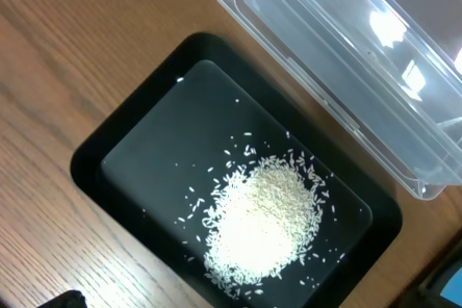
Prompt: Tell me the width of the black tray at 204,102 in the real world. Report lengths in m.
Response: 0.203 m

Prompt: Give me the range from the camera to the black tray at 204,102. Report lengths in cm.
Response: 34.8 cm

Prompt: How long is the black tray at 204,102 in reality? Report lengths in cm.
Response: 28.7 cm

